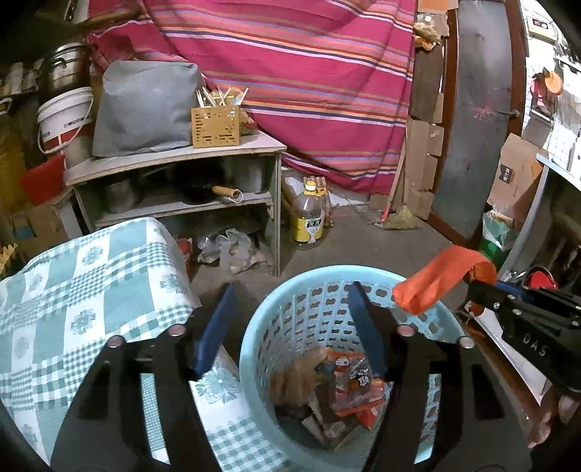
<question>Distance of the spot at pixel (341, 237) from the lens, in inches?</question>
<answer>49.6 inches.</answer>
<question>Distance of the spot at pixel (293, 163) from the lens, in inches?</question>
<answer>45.8 inches.</answer>
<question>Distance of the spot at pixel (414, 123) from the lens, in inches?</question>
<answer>50.0 inches.</answer>
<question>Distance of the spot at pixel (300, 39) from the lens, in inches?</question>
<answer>30.8 inches.</answer>
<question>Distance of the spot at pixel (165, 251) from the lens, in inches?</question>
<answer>12.7 inches.</answer>
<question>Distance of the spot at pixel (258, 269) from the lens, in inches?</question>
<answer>39.5 inches.</answer>
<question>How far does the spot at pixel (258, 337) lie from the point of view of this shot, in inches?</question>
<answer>7.7 inches.</answer>
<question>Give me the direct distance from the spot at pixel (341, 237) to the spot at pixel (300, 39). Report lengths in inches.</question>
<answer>43.2 inches.</answer>
